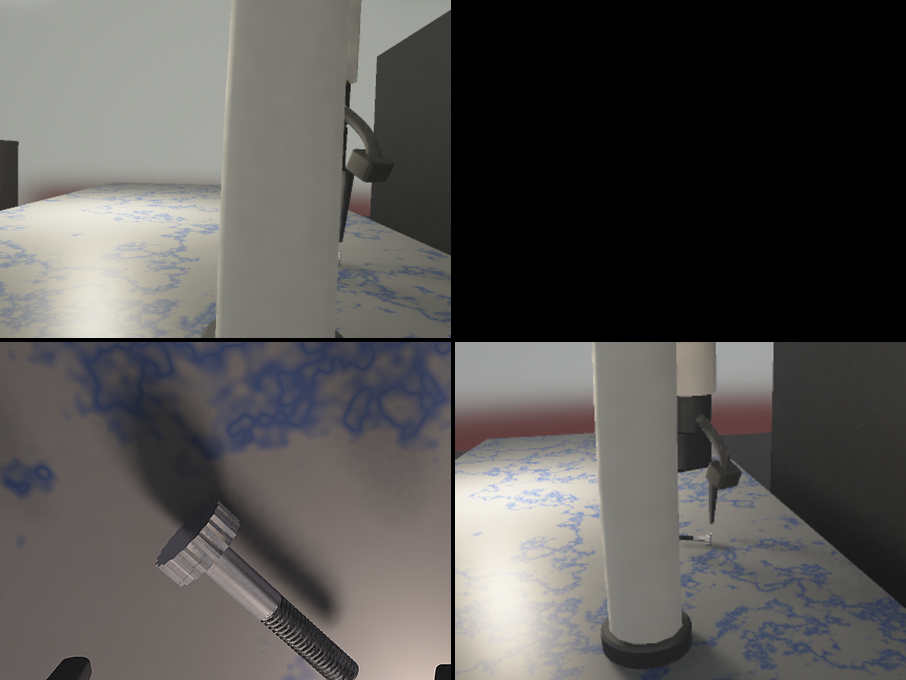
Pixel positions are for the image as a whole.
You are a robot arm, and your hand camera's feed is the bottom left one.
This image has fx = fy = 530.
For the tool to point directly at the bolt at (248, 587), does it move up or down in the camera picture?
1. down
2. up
2
